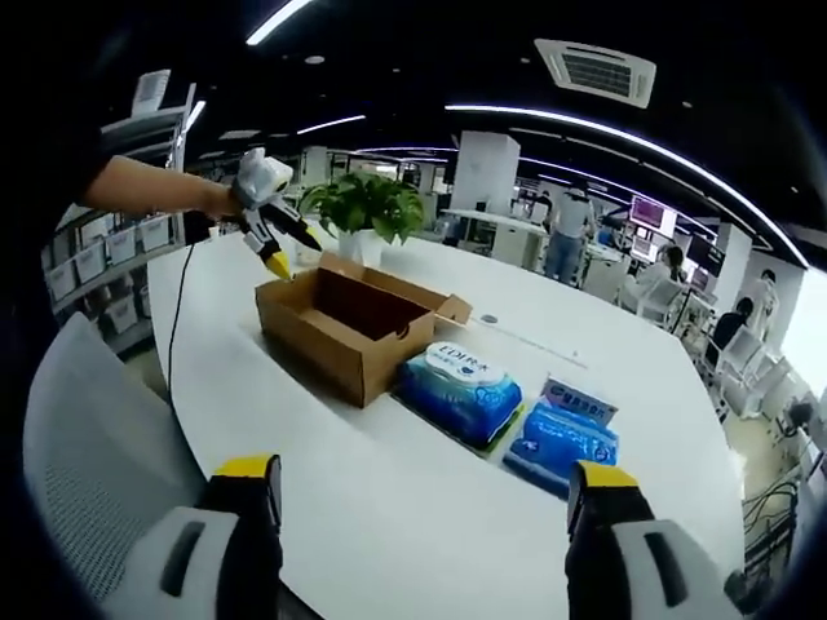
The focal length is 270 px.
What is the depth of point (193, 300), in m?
0.527
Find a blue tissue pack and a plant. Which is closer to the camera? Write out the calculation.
Blue tissue pack: pixel (460, 393), depth: about 30.8 cm
Plant: pixel (359, 200), depth: about 68.9 cm
Compare the depths: 30.8 < 68.9
Closer: blue tissue pack
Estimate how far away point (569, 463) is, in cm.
24.3
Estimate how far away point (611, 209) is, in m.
4.717
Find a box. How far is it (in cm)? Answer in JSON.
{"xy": [354, 319], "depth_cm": 50.8}
